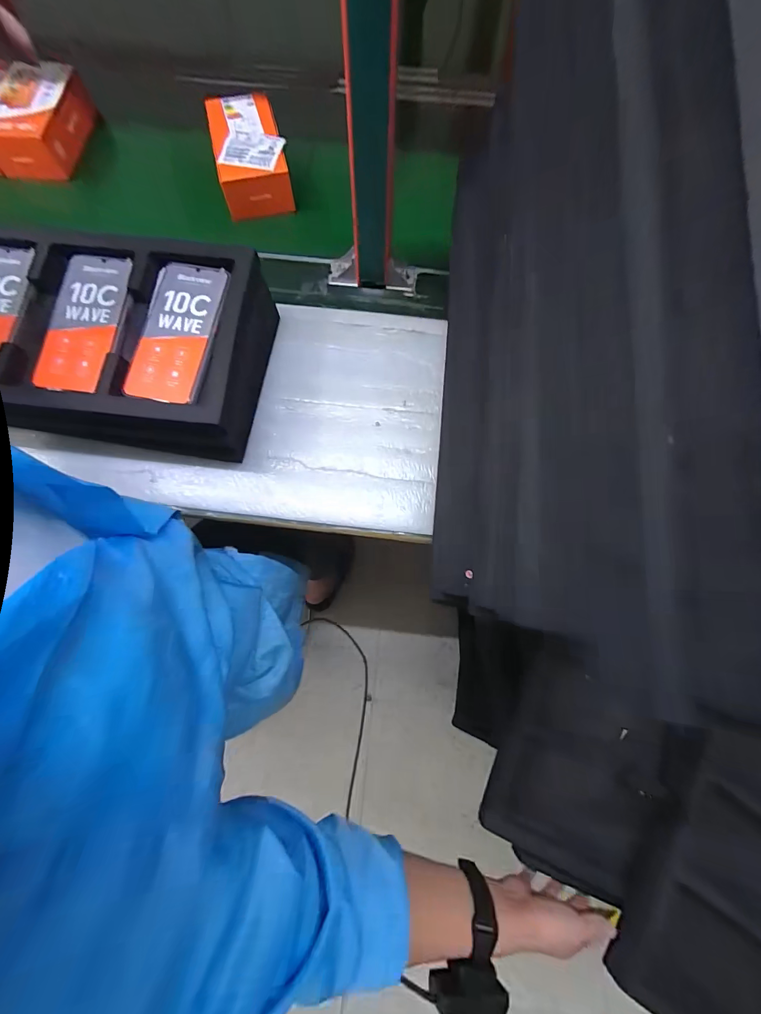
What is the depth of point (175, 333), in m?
0.409
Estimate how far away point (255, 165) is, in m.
0.547
